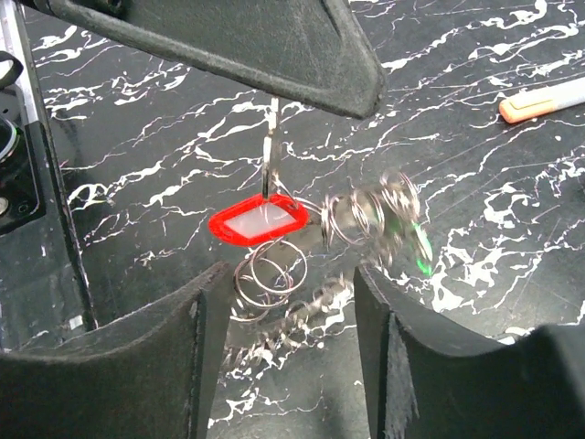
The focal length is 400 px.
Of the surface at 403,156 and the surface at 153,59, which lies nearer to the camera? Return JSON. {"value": "surface at 403,156"}
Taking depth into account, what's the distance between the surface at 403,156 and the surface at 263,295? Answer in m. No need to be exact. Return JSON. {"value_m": 0.17}
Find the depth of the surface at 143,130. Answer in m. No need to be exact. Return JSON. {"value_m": 0.40}
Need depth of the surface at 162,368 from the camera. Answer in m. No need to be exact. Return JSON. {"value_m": 0.08}
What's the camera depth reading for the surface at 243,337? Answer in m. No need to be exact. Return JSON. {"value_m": 0.29}
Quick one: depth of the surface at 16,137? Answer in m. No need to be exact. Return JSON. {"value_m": 0.40}
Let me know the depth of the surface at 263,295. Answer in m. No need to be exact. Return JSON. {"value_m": 0.30}
